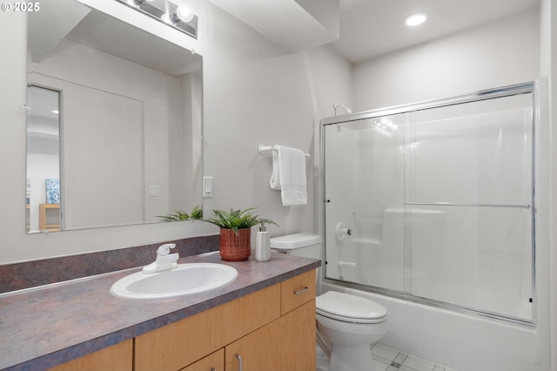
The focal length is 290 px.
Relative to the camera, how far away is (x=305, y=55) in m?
2.44

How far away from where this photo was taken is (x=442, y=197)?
2219mm

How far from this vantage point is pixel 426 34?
2.61 m

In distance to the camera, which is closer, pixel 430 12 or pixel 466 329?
pixel 466 329

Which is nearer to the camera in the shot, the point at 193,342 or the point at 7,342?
the point at 7,342

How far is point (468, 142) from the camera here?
2.13 metres

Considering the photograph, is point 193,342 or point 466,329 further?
point 466,329

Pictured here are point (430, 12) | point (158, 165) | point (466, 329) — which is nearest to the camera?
point (158, 165)

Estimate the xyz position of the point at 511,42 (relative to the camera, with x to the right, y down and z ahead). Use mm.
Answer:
(1885, -1159, 2361)

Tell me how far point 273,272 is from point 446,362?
1.55 meters

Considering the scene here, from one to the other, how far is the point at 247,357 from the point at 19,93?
1210mm

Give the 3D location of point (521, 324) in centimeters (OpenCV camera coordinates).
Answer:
(145, 83, 174)

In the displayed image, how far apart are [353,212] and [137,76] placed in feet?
6.22

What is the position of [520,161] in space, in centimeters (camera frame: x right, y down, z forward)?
(157, -16, 190)

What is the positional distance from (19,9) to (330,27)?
160 centimetres

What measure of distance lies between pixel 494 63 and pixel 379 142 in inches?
46.7

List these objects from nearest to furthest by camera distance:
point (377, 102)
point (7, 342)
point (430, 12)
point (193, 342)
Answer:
point (7, 342), point (193, 342), point (430, 12), point (377, 102)

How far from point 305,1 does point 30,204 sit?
1687mm

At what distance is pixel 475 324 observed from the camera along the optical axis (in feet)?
6.06

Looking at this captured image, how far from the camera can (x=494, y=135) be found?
200 centimetres

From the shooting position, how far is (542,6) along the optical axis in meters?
1.91

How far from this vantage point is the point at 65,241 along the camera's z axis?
110 cm

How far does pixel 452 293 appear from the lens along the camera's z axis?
6.95 feet
